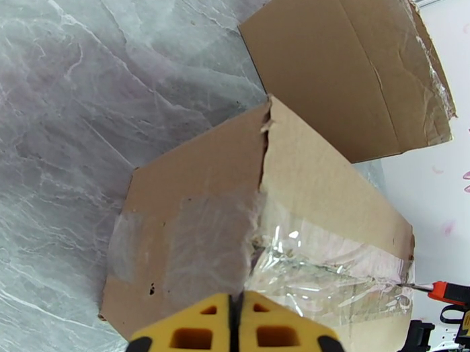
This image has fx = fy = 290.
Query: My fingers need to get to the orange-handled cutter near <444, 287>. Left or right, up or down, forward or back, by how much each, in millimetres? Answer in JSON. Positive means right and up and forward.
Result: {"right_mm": 173, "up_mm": -84, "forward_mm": 40}
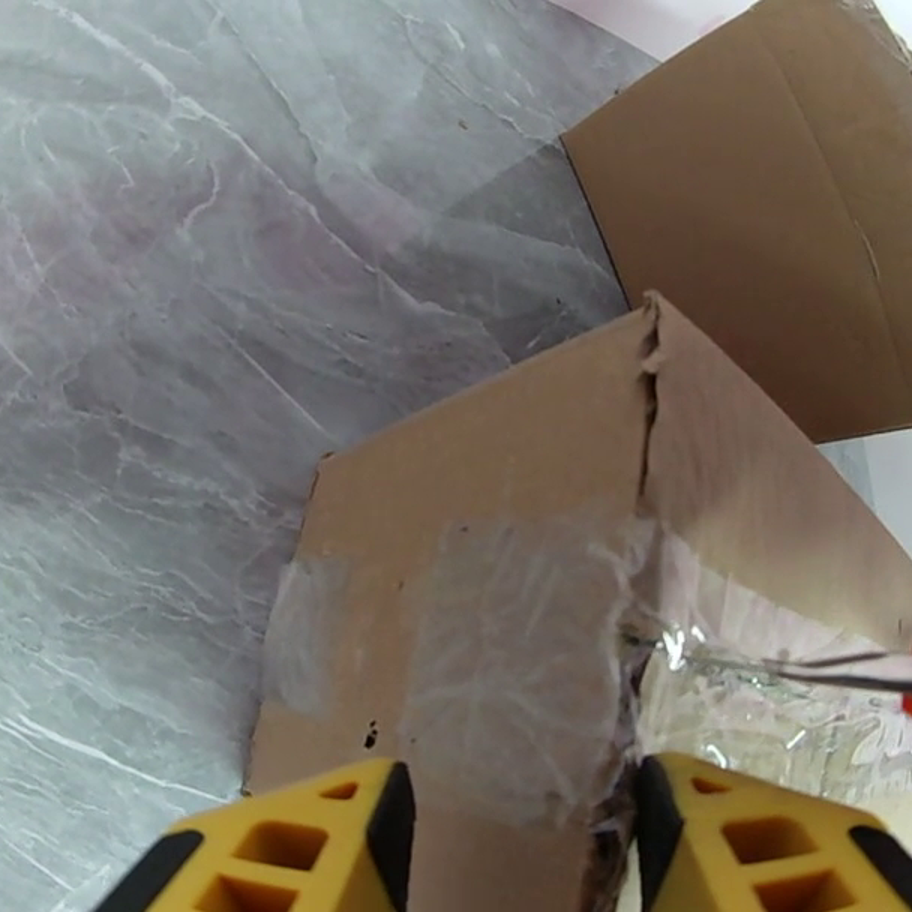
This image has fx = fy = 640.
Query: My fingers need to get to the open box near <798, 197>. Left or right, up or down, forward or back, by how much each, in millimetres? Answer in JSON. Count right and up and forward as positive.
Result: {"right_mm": 134, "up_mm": 80, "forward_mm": 246}
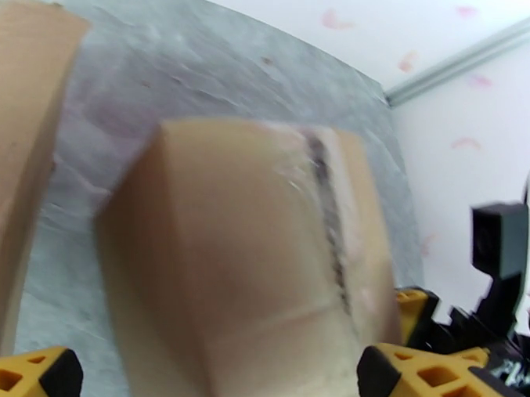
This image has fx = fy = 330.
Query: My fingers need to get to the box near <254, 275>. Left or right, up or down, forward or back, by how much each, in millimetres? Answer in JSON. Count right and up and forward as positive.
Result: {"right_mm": 10, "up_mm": 6, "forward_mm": 37}
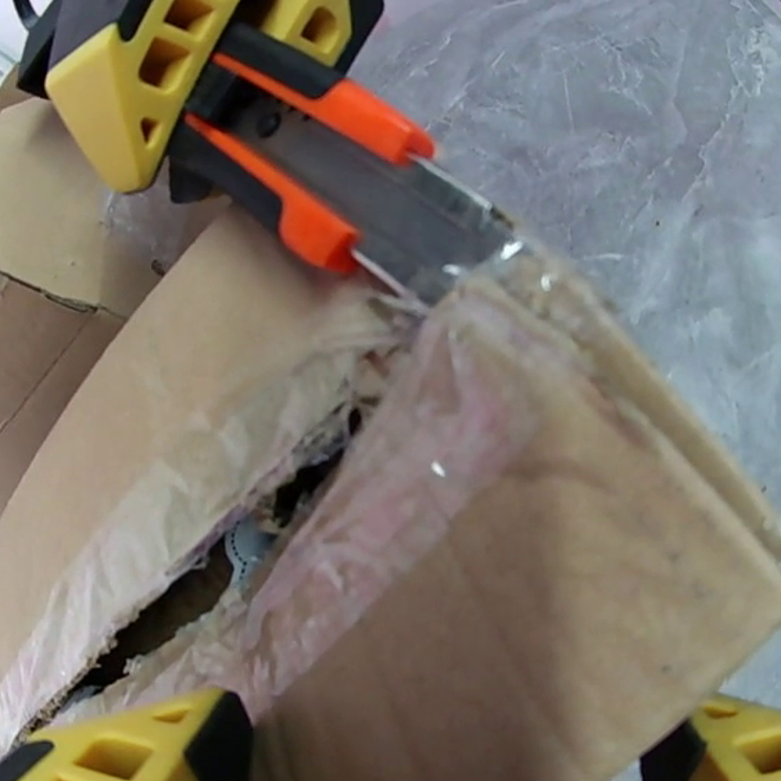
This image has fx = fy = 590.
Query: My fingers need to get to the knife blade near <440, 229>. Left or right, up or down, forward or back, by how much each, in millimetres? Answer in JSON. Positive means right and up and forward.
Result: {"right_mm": -3, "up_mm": 73, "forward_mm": 31}
